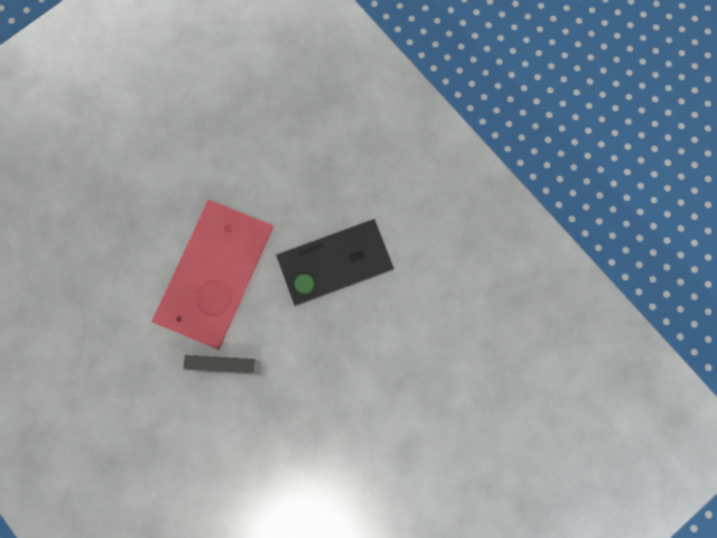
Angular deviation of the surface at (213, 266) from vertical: 90°
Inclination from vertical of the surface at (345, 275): 90°
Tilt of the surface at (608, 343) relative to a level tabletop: 0°
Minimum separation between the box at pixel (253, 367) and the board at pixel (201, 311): 1.0 cm
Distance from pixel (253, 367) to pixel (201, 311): 10.6 cm
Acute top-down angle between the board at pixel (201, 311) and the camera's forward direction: 22°
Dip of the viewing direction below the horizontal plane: 79°
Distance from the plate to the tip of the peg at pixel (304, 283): 1.2 cm
